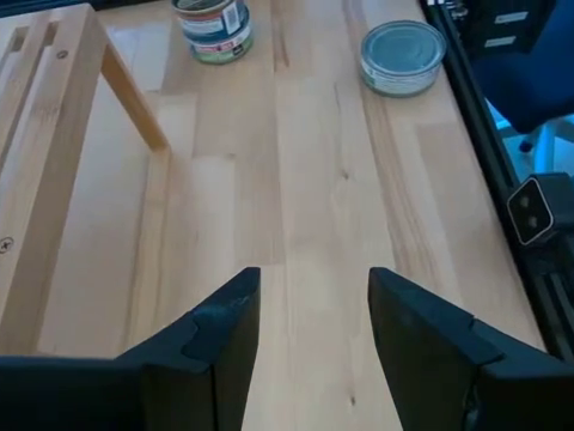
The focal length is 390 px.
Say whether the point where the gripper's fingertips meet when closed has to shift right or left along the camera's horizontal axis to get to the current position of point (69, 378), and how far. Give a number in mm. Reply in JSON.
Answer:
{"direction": "left", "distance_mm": 25}

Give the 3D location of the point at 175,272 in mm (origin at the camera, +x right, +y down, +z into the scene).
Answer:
(-103, 52, 349)

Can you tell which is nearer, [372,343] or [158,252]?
[372,343]

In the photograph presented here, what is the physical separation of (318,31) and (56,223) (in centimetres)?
40.4

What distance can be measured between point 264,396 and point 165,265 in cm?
14.6

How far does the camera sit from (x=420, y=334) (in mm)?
77

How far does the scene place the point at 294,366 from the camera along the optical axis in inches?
11.86

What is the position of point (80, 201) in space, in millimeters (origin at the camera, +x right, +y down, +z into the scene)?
(-218, -15, 398)

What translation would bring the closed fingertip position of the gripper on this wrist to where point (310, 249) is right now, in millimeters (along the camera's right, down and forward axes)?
(15, 10, 239)

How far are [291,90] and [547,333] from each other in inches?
13.24

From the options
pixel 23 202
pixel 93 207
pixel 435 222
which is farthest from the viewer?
pixel 93 207

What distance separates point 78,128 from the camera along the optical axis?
0.24m

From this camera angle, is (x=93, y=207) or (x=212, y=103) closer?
(x=93, y=207)

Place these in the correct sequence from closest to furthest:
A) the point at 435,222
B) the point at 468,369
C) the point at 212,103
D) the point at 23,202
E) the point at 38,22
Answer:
the point at 468,369 → the point at 23,202 → the point at 38,22 → the point at 435,222 → the point at 212,103

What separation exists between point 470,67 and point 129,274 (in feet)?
1.38

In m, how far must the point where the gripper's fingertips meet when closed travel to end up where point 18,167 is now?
0.19

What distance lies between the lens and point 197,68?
480 mm

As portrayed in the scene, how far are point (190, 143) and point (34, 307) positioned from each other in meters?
0.27

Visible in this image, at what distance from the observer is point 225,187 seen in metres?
0.39

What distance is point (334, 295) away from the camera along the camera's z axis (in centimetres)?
32.7

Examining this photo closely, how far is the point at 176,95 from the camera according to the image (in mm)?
461

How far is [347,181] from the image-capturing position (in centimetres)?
37.9

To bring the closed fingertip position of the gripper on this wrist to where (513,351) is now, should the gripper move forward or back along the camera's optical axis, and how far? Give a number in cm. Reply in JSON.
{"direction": "back", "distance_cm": 4.6}

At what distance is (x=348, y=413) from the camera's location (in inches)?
11.14

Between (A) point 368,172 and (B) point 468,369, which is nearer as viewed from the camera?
(B) point 468,369

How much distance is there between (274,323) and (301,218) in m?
0.10

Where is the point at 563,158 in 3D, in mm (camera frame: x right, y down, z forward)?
(830, -171, 1193)
